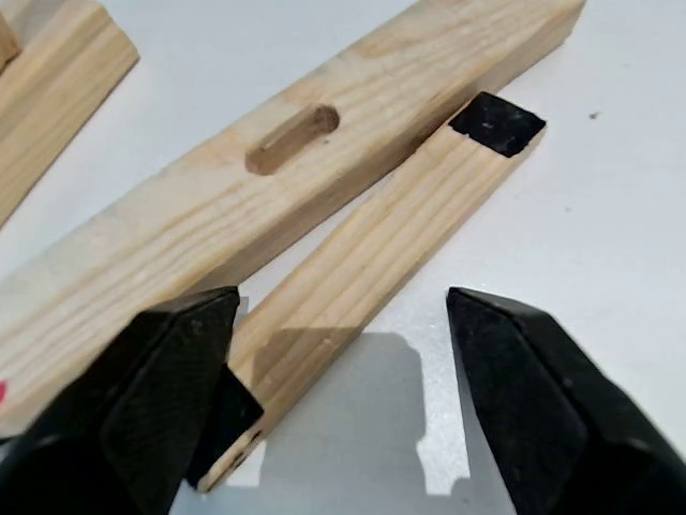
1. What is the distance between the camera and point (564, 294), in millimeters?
About 89 millimeters from the camera.
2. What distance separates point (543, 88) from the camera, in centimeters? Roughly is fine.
Roughly 11 centimeters from the viewpoint.
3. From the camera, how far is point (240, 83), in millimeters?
134 millimeters.
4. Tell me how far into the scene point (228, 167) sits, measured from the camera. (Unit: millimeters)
93 millimeters, roughly.
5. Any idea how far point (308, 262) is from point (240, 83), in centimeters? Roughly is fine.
About 9 centimeters apart.
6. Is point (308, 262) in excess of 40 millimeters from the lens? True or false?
True.
